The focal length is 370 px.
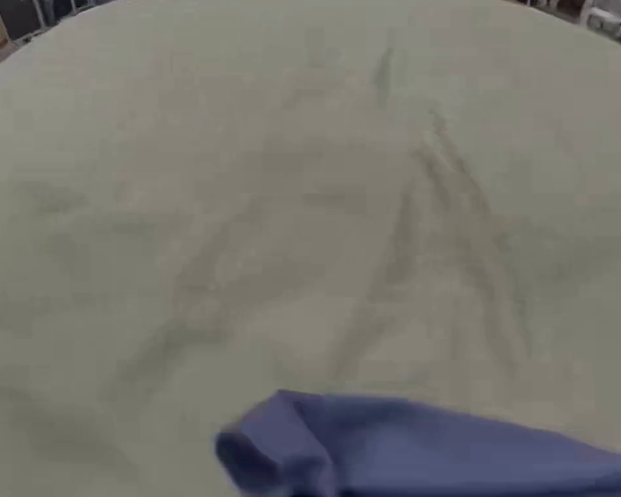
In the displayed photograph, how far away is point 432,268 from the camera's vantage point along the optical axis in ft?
0.541

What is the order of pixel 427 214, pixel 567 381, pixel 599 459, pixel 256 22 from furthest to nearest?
pixel 256 22 → pixel 427 214 → pixel 567 381 → pixel 599 459

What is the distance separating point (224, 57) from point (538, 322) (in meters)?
0.359

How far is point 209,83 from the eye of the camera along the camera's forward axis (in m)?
0.304

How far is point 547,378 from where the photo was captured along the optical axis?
5.06 inches

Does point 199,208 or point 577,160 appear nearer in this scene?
point 199,208

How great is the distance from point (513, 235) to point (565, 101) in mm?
248

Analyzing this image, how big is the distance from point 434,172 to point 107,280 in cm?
18.8

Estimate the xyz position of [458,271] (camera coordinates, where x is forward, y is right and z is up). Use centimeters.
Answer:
(16.4, 6.9, -0.9)

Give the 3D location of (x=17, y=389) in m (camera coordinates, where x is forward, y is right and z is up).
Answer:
(0.130, -0.140, -0.056)

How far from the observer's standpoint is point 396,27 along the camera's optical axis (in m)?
0.413

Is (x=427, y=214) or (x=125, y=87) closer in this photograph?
(x=427, y=214)

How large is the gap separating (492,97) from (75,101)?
399 millimetres

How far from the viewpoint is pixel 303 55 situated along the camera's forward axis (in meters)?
0.336

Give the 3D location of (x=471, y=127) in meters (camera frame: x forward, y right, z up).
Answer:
(0.249, 0.114, 0.093)

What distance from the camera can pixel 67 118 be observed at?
30.3 centimetres

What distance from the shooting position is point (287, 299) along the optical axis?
0.511ft

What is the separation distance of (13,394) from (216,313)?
11.0cm

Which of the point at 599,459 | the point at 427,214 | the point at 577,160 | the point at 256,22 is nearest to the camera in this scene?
the point at 599,459

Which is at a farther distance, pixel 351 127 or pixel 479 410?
pixel 351 127

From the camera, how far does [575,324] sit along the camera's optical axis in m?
0.145

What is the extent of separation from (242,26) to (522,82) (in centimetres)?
33.1

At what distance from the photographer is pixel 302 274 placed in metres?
0.164
